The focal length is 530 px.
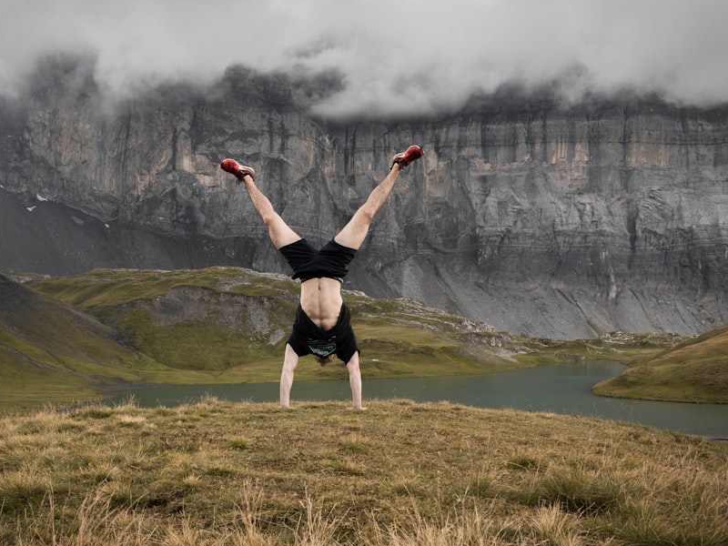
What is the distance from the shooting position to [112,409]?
42.2ft

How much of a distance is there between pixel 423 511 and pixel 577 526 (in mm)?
1315

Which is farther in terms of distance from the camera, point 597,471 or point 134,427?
point 134,427

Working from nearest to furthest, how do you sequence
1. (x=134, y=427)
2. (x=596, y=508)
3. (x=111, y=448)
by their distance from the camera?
(x=596, y=508) → (x=111, y=448) → (x=134, y=427)

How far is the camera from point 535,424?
14481mm

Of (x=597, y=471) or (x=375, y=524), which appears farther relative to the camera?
(x=597, y=471)

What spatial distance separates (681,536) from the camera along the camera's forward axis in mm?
3942

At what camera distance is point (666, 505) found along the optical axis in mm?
5084

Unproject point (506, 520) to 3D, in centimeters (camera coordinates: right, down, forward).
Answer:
(122, 215, 461)

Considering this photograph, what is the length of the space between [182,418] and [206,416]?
687mm

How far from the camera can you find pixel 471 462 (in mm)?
7631

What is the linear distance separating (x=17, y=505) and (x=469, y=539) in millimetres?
4693

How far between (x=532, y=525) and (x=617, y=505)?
1.20 m

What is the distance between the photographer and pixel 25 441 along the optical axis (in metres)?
8.39

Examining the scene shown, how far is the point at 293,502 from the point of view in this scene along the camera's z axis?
523cm

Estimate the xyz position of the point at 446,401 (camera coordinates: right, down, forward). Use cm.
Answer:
(273, 434, 1786)

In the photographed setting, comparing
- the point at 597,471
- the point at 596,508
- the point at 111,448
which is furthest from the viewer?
the point at 111,448

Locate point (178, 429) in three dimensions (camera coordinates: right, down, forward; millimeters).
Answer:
(-3664, 3092, 10172)

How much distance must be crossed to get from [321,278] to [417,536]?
7749 mm

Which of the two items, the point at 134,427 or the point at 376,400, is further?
the point at 376,400

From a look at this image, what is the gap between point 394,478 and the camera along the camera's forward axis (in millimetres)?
6387

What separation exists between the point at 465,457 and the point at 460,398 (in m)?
55.5

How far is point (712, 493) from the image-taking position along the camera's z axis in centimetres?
517
